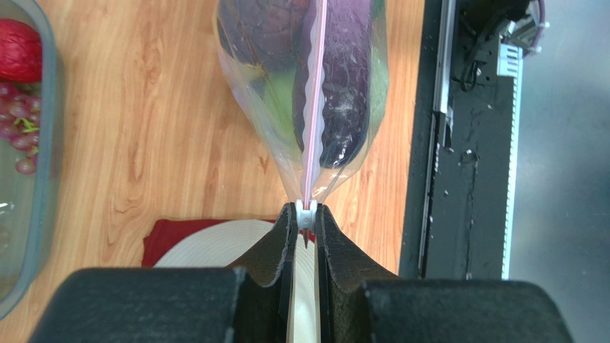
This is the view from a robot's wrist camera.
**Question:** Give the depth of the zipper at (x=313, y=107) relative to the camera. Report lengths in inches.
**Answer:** 5.7 in or so.

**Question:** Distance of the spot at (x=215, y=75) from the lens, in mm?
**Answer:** 411 mm.

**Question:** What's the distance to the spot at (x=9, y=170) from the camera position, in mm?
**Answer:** Depth: 364 mm.

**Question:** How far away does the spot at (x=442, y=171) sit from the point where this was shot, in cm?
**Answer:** The spot at (x=442, y=171) sits about 44.9 cm away.

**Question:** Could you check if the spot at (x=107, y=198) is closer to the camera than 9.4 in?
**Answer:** No.

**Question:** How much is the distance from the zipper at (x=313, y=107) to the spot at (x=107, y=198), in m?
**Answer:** About 0.351 m apart.

